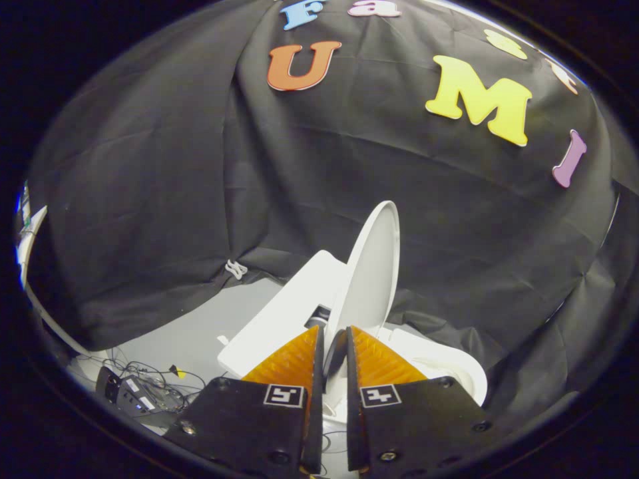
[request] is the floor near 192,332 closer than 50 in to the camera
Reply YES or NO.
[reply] YES.
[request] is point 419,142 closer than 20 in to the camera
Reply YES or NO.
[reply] NO.
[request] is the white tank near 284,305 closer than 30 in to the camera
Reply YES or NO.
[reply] YES.
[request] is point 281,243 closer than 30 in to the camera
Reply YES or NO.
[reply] NO.
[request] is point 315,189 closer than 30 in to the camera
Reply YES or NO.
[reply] NO.
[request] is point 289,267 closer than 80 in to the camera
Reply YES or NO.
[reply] YES.
